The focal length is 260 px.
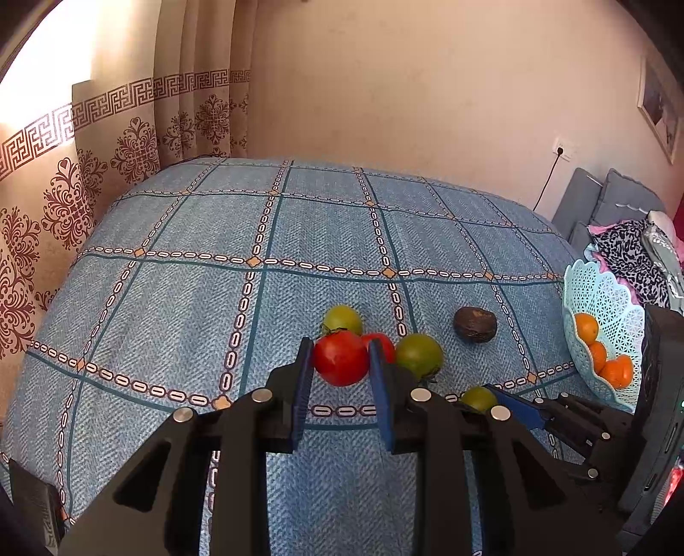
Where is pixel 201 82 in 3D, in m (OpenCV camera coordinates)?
(-0.356, -0.514, 0.465)

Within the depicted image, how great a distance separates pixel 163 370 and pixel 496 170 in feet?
4.578

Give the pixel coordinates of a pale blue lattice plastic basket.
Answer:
[607,295]

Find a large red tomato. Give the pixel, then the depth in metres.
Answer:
[341,359], 0.114 metres

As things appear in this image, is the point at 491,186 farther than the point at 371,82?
Yes

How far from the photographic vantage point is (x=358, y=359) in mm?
116

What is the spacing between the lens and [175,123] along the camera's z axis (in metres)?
0.404

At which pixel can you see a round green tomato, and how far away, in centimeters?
(418, 355), 16.2 centimeters

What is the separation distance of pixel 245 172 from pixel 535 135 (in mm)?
1339

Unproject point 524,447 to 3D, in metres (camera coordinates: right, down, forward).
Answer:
(0.051, 0.045, 0.047)

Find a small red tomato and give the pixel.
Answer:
(384, 341)

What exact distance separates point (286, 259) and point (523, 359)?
0.807 ft

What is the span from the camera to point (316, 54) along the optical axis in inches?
28.19

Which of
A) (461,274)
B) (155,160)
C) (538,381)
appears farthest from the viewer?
(155,160)

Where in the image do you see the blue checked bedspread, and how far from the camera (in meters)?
(193,299), 0.190 meters

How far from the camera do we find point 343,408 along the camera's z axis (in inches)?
6.14

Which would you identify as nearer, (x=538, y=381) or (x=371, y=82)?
(x=538, y=381)

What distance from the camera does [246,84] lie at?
736 mm

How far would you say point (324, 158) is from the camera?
1029mm

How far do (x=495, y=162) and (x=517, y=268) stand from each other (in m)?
1.033

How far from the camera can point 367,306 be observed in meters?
0.221

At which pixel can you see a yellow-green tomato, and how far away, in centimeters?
[342,318], 18.1 centimeters

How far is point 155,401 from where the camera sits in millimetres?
129
